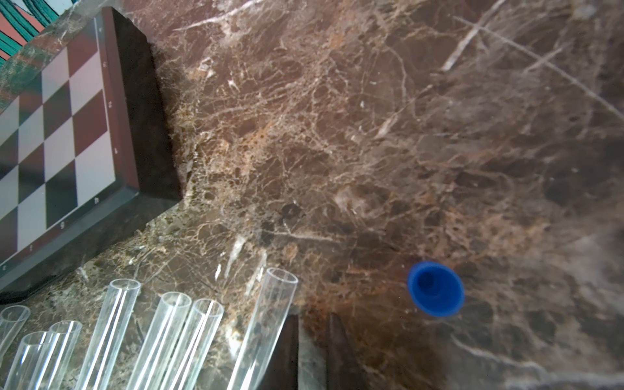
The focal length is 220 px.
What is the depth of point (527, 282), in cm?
7.9
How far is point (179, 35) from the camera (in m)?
0.168
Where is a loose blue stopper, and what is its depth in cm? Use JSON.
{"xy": [435, 291], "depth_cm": 7.7}
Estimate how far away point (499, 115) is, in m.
0.090
